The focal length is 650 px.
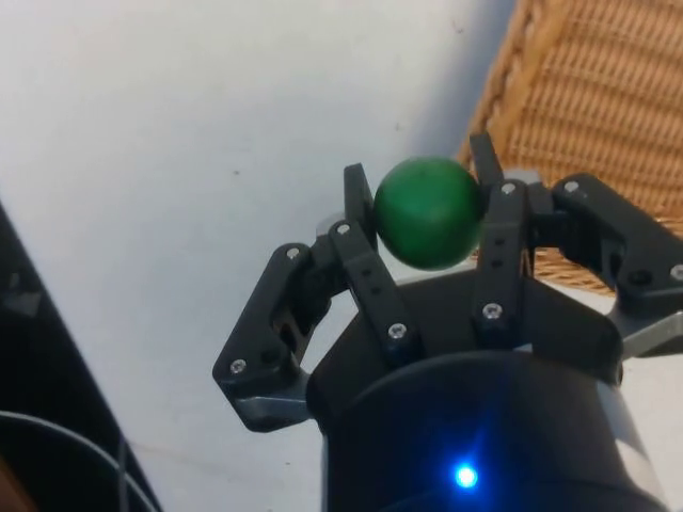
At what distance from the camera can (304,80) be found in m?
0.399

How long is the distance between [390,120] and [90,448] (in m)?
0.559

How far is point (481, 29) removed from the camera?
369 millimetres

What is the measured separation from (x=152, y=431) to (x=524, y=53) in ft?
1.631

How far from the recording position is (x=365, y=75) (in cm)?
39.2

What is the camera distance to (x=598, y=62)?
363mm

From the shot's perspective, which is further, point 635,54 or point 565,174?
point 565,174

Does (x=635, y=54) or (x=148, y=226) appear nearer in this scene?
(x=635, y=54)

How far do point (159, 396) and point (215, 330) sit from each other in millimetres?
110

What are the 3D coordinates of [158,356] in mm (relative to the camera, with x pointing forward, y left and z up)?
(569, 162, -78)

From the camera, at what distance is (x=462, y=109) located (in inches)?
15.73

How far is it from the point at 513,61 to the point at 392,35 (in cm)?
8.6

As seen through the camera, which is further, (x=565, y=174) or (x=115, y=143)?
(x=115, y=143)

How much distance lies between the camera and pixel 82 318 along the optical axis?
54.9 centimetres

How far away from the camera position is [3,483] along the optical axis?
761mm

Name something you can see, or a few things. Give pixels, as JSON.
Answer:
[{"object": "green ball", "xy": [427, 210]}]

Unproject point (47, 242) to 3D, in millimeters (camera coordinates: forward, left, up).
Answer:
(501, 227, 19)

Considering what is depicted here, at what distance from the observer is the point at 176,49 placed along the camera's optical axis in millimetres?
396
